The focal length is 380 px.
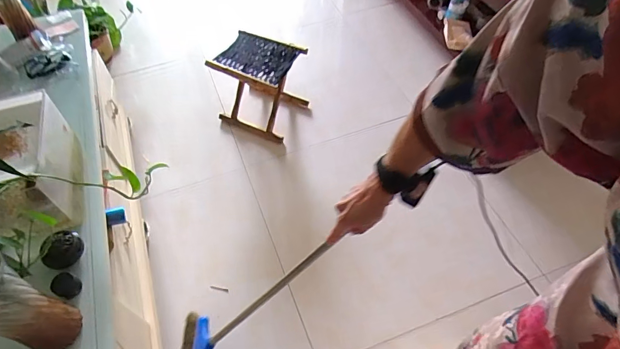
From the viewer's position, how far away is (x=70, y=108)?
1.327 m

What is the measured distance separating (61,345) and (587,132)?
93.9 cm

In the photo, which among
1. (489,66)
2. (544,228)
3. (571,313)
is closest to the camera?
(489,66)

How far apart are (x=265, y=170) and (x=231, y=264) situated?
435mm

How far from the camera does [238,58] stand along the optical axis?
1.507 meters

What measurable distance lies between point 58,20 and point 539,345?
189.6 cm

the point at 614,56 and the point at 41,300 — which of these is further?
the point at 41,300

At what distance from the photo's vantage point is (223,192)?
1.515 m

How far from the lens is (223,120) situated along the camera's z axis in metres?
1.721

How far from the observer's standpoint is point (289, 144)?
5.385 feet

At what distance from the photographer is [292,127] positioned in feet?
5.543

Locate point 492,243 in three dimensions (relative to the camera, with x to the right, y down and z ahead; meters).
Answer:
(0.631, 0.242, 1.341)

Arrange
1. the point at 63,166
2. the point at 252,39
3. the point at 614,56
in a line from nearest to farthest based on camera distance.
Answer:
1. the point at 614,56
2. the point at 63,166
3. the point at 252,39

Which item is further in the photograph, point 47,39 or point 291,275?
point 47,39

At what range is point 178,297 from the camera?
1.189 metres

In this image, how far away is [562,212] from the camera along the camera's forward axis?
4.251 feet

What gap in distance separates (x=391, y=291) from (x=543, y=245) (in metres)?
0.538

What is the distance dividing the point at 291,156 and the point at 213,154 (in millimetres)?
330

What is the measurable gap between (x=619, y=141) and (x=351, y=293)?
105.6 cm

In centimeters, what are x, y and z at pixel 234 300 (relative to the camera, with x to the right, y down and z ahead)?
(-25.3, 42.0, 124.0)

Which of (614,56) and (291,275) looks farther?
(291,275)

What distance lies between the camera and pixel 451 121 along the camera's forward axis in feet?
1.467

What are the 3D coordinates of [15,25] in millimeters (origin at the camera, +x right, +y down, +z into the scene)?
(-1125, -568, 1402)
